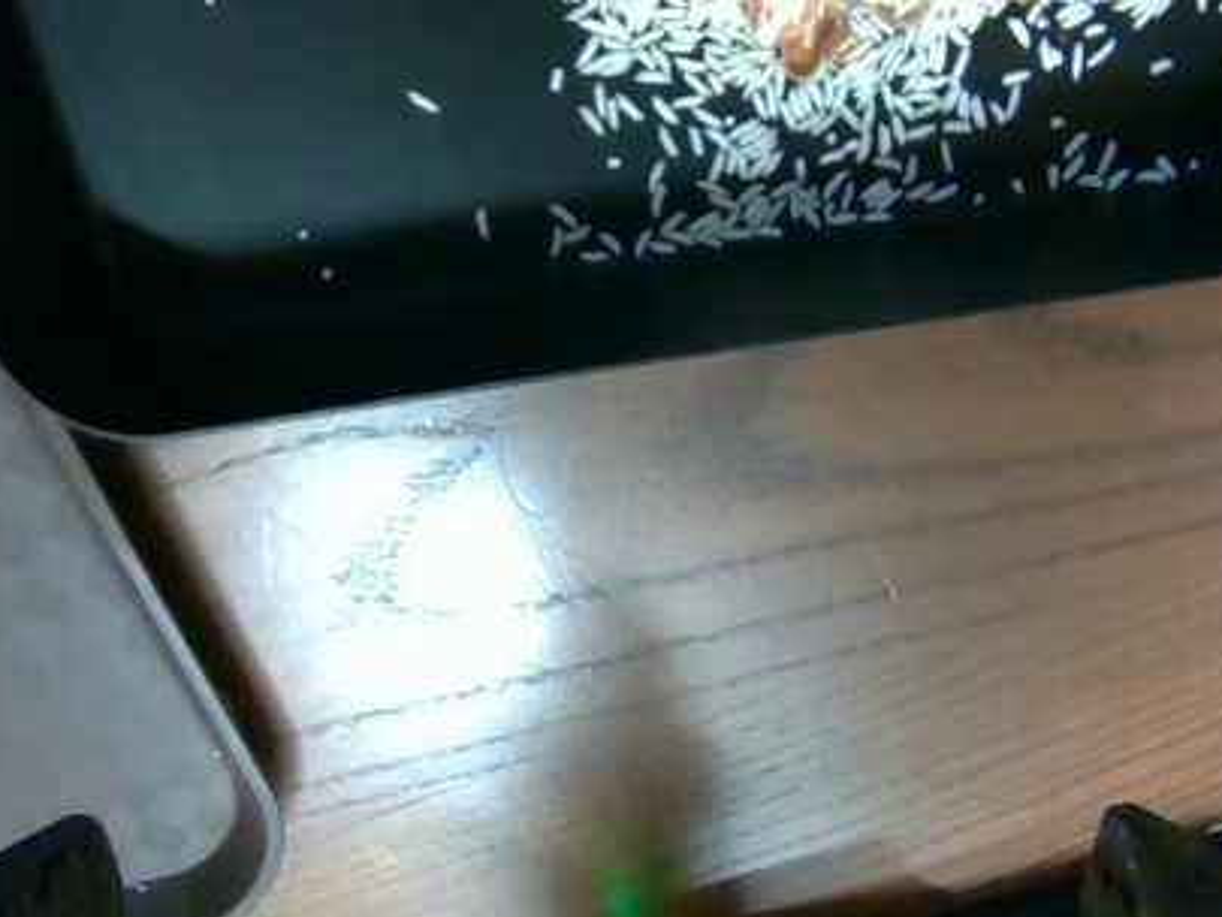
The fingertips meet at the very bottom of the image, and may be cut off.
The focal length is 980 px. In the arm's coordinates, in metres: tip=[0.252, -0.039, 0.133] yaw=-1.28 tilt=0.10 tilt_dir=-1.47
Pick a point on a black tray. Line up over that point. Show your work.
Black tray: pixel (140, 134)
Spot straight below the gripper: (522, 413)
Gap right in the image ≈ -0.074 m
Gap up in the image ≈ 0.061 m
Image right, in the arm's axes = (cos(yaw), sin(yaw)) = (cos(-1.28), sin(-1.28)) = (0.287, -0.958)
Image up, in the arm's axes = (-sin(yaw), cos(yaw)) = (0.958, 0.287)
Move = gap right × image right + gap up × image up = -0.074 × (0.287, -0.958) + 0.061 × (0.958, 0.287) = (0.037, 0.088) m
Target = tip + move = (0.252, -0.039) + (0.037, 0.088) = (0.289, 0.049) m
Distance to move = √(0.037² + 0.088²) = 0.095 m
Lined up before moving (within 0.02 m)? 0.095 ≥ 0.02, so no
